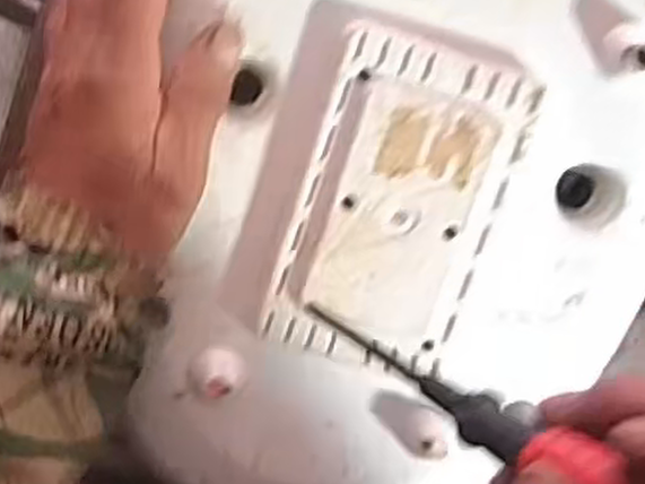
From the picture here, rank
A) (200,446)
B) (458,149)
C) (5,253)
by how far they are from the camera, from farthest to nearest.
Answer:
(200,446) → (458,149) → (5,253)

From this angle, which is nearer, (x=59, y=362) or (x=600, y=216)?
(x=59, y=362)

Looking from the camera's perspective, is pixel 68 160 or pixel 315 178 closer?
pixel 68 160

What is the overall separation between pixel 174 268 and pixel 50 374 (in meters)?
0.073

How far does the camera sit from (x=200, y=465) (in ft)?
1.315

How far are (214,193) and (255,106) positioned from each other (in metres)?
0.040

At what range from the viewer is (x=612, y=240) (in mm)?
387

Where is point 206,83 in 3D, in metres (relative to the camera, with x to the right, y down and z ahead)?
(-0.044, -0.060, 0.332)

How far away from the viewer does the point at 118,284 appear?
0.322 metres

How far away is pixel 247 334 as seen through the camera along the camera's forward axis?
0.375m

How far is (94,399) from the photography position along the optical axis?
1.126 feet

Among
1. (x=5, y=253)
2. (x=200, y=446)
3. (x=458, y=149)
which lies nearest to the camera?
(x=5, y=253)

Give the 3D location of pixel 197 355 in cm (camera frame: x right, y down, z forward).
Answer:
(-5.4, 4.9, 37.9)

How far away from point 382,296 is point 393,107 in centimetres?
7.8

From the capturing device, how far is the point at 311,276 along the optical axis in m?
0.365

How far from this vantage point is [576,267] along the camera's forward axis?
0.386 metres

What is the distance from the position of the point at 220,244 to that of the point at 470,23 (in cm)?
13.3

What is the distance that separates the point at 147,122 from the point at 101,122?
1.7 centimetres

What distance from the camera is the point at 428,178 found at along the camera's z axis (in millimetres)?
358

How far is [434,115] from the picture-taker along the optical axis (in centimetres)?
35.2

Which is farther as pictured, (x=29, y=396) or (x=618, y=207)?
(x=618, y=207)

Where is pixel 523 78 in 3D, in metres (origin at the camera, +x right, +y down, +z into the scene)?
(0.077, -0.064, 0.355)

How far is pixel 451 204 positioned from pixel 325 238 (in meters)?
0.051
